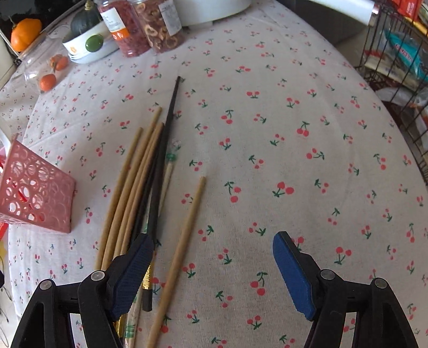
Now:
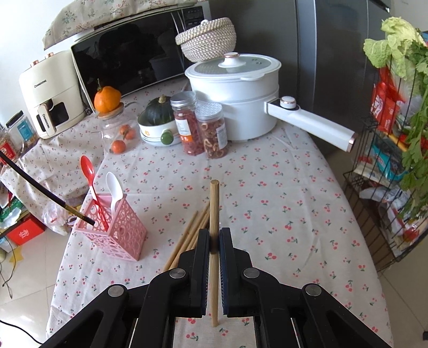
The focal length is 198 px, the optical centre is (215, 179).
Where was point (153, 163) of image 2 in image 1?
[84, 84]
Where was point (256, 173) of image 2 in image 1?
[232, 57]
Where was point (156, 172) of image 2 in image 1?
[88, 93]
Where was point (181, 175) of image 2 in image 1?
[118, 84]
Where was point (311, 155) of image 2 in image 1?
[309, 35]
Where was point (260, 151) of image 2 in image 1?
[233, 32]
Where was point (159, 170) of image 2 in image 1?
[90, 89]
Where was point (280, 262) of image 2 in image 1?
[302, 199]
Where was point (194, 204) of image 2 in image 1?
[137, 118]
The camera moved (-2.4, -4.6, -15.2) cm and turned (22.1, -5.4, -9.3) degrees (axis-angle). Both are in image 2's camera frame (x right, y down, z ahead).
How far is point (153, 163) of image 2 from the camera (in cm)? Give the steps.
Match in image 1: (84, 84)
Lens distortion: too large to triangulate
Depth by eye ≈ 48.4 cm
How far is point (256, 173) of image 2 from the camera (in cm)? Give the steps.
Match in image 1: (232, 57)
Lens distortion: too large to triangulate
Depth by eye ≈ 41.5 cm
